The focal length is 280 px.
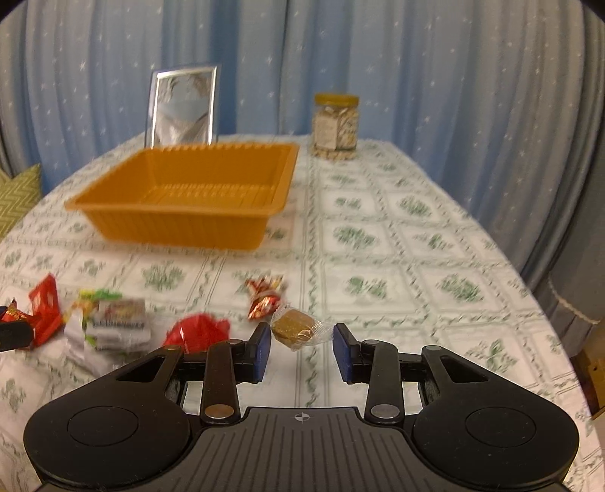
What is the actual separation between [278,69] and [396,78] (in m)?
0.335

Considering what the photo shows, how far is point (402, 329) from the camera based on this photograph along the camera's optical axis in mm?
220

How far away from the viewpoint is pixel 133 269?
0.869 feet

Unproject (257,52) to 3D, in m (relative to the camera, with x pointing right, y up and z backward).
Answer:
(-0.120, 0.571, -0.612)

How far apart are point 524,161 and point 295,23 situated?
98.2 centimetres

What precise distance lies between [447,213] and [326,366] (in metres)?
0.326

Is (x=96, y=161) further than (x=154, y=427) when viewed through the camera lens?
Yes

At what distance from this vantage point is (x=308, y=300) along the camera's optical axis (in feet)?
0.808

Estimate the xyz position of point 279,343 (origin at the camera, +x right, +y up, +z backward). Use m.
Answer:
(-0.017, -0.061, -0.206)

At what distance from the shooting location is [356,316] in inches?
9.11

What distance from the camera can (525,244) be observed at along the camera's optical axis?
95.6 centimetres

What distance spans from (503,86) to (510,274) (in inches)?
31.30

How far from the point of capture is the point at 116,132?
76.9 cm

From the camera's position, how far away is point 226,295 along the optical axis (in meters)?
0.245

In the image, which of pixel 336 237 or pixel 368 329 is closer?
pixel 368 329

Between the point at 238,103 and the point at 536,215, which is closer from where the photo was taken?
the point at 238,103

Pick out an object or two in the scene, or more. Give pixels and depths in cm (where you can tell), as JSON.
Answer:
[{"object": "clear-wrapped brown biscuit", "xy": [297, 327]}, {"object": "foil candy", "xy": [264, 298], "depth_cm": 22.3}, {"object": "red packet", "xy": [201, 330], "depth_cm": 16.1}]

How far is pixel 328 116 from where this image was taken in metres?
0.514
